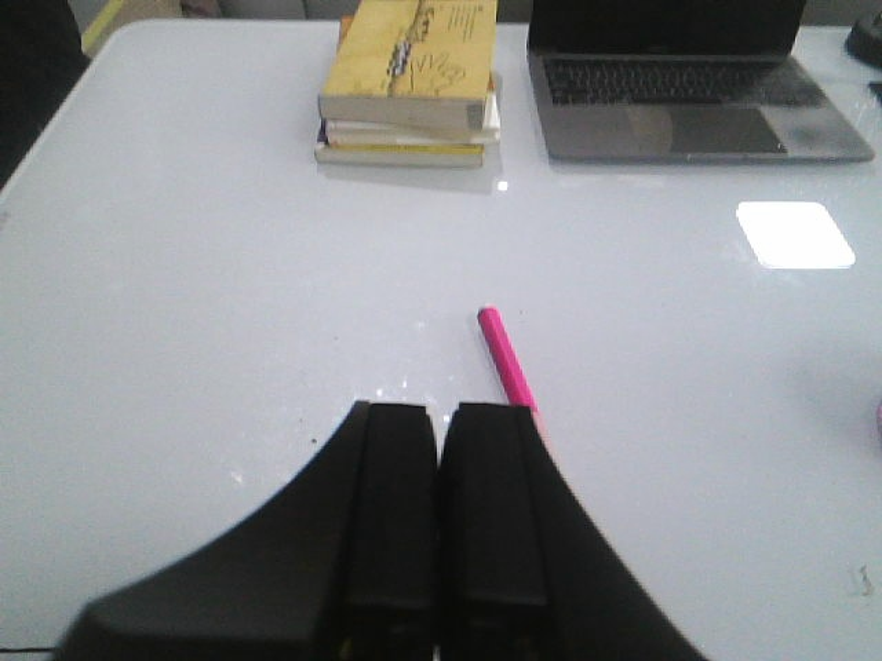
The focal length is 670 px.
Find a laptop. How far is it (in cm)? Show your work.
Position in the image: (641, 79)
Edge pixels: (532, 80), (811, 80)
Span in the image = 811 - 532 = 279 px
True span ~ 29.5 cm
Depth = focal length * true span / span in the image = 670 * 29.5 / 279 = 70.8 cm
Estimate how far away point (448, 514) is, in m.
0.09
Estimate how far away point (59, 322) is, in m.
0.48
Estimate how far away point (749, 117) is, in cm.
66.4
